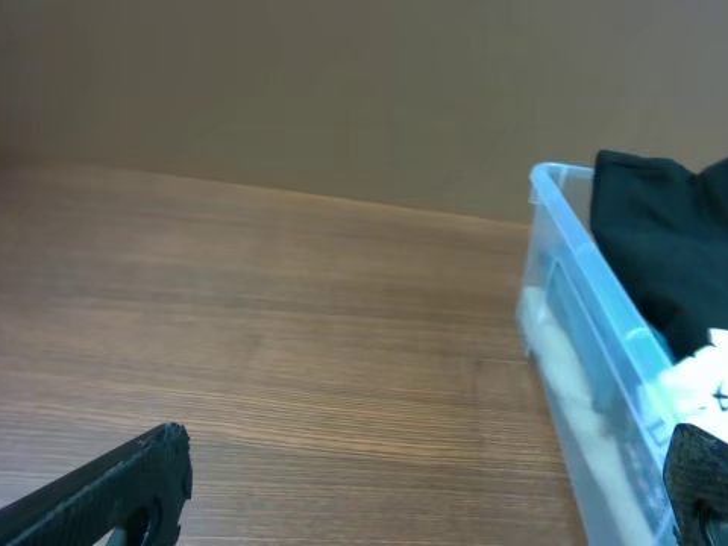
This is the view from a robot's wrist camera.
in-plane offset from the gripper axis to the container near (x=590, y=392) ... 9.6 centimetres to the right; 12.1 centimetres down
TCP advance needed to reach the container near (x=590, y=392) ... 16.3 centimetres
